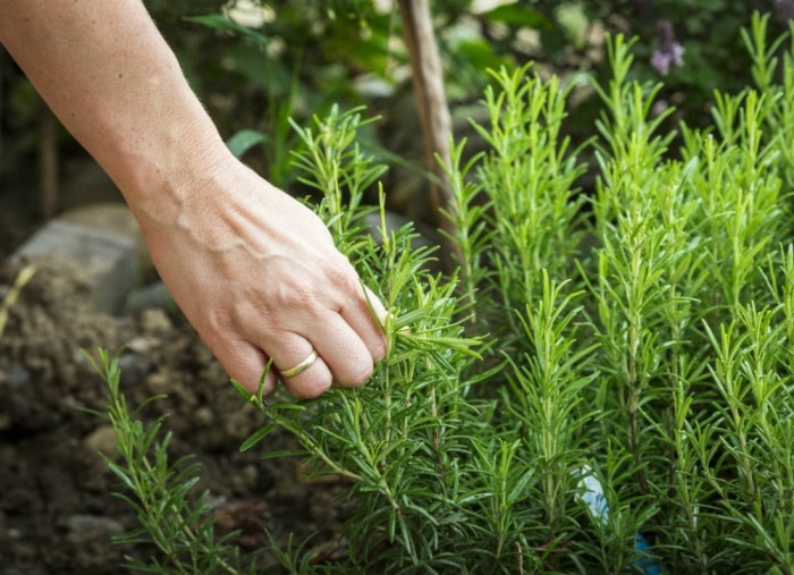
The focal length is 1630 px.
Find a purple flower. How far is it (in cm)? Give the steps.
Pixel: (667, 49)
Edges: (666, 19), (666, 75)
Size in pixels = 75 - 19 = 56 px
True size ≈ 4.3 cm
Depth = focal length · true size / size in pixels = 1630 · 4.3 / 56 = 125.2 cm
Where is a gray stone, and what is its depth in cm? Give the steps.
Pixel: (90, 258)
Edges: (36, 231), (134, 281)
Size in pixels = √((134 - 36)² + (281 - 231)²) = 110 px
True size ≈ 10.5 cm
Depth = focal length · true size / size in pixels = 1630 · 10.5 / 110 = 155.6 cm
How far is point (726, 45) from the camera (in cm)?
132.0
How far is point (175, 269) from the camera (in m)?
0.81
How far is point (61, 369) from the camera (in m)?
1.32
